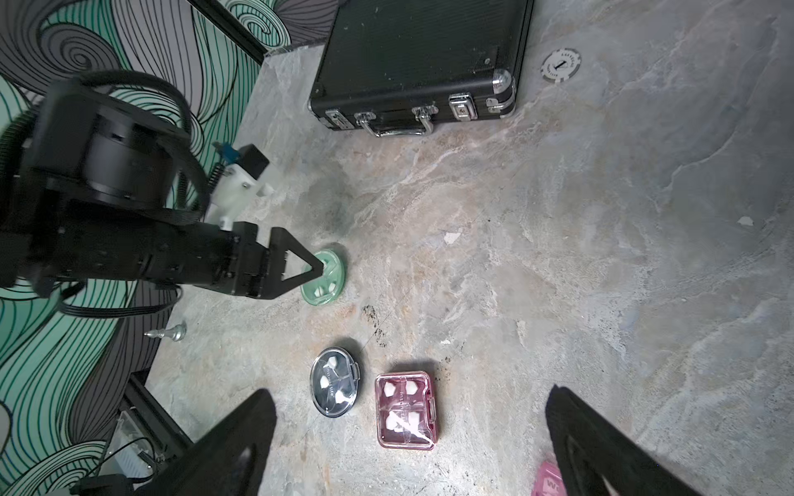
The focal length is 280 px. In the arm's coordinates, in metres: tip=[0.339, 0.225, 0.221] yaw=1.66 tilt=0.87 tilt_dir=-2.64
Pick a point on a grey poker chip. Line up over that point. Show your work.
Grey poker chip: pixel (559, 65)
Going straight down, the gripper lands at: (496, 364)
Gap right in the image ≈ 0.101 m
Gap up in the image ≈ 0.311 m
Image right, in the arm's axes = (cos(yaw), sin(yaw)) = (cos(1.66), sin(1.66)) = (-0.089, 0.996)
Image up, in the arm's axes = (-sin(yaw), cos(yaw)) = (-0.996, -0.089)
Move = gap right · image right + gap up · image up = 0.101 · (-0.089, 0.996) + 0.311 · (-0.996, -0.089) = (-0.319, 0.073) m
New position = tip + move = (0.339, 0.225) + (-0.319, 0.073) = (0.020, 0.298) m
Distance to move = √((-0.319)² + 0.073²) = 0.327 m
Already lined up (within 0.02 m)? 0.327 ≥ 0.02, so no
